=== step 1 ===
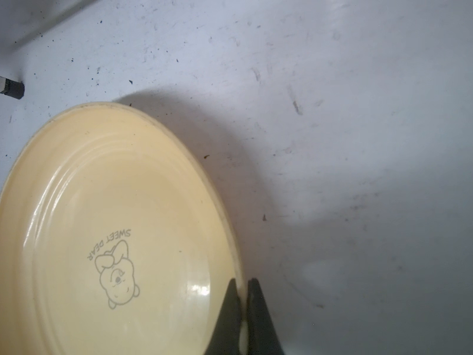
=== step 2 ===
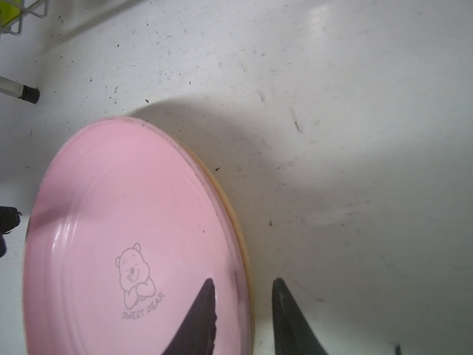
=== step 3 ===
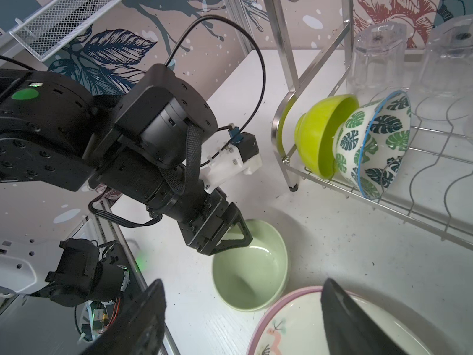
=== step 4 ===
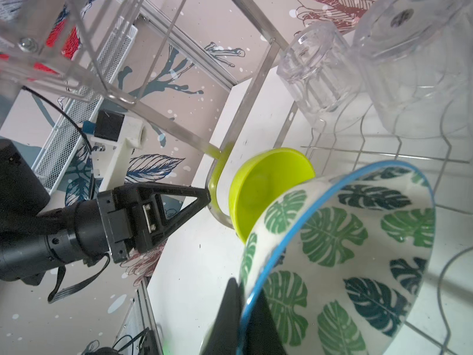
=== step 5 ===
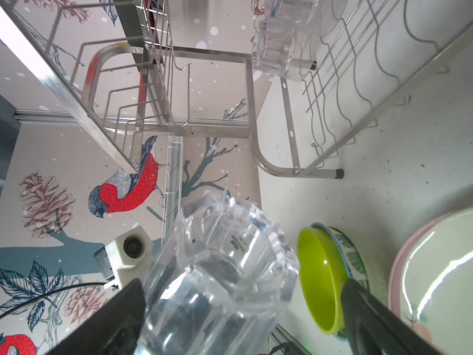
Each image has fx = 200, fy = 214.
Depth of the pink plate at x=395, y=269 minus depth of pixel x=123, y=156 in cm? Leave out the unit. -3.9
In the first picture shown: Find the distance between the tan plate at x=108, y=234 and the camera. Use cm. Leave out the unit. 13.8
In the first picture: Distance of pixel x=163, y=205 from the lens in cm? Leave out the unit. 11.9
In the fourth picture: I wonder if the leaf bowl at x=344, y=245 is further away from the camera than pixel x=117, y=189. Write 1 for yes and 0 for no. 0
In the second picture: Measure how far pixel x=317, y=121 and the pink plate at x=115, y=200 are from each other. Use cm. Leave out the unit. 14.8
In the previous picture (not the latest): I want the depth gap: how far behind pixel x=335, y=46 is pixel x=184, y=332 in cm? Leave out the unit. 23.4
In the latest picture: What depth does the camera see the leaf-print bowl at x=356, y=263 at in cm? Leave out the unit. 20.2
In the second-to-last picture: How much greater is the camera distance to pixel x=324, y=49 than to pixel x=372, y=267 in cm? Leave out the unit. 5.7
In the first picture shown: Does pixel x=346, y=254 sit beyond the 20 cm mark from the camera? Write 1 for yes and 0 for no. 0
